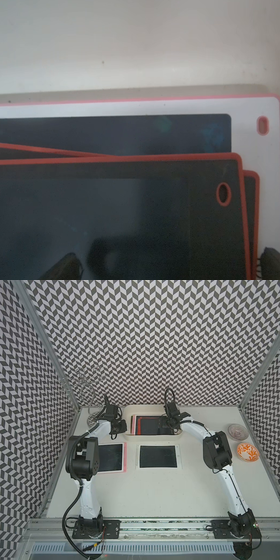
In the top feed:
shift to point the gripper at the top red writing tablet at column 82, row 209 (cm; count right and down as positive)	(-4, -1)
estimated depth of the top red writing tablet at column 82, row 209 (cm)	11
